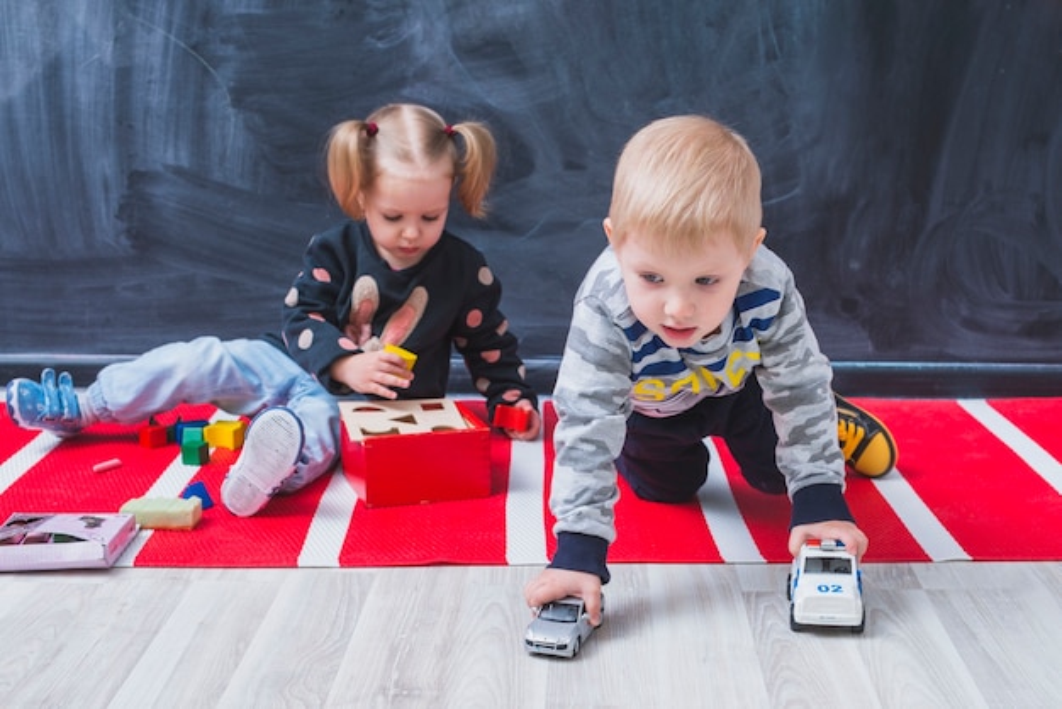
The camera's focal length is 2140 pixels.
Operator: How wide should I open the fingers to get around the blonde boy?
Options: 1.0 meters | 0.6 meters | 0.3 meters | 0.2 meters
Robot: 0.3 meters
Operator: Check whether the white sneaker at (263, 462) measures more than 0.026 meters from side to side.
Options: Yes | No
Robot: Yes
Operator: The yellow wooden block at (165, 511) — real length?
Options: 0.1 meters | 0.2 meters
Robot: 0.1 meters
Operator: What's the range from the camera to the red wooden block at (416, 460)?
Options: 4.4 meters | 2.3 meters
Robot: 2.3 meters
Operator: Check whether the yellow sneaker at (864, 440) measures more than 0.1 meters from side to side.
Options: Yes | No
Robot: No
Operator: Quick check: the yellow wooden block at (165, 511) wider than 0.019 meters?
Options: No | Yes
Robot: Yes
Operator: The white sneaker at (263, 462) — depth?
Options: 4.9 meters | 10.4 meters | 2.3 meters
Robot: 2.3 meters
